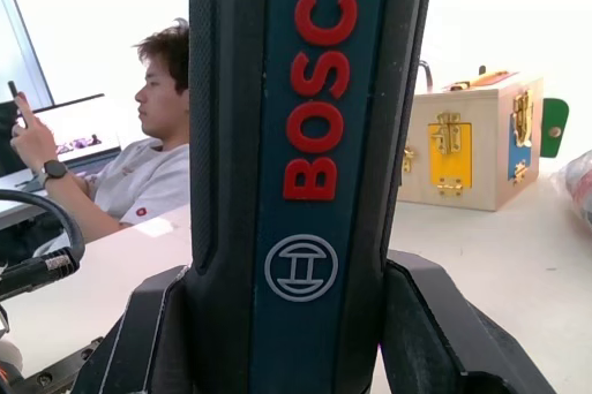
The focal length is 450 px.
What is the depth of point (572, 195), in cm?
40.9
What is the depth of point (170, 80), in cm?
98.4
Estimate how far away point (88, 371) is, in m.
0.066
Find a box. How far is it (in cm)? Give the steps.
Location: (473, 144)
Opposite edges: (465, 208), (479, 77)
Apparent span = √((479 − 465)² + (208 − 77)²) = 132 px
Actual span ≈ 13.6 cm
Depth = focal length × actual span / apparent span = 450 × 13.6 / 132 = 46.4 cm
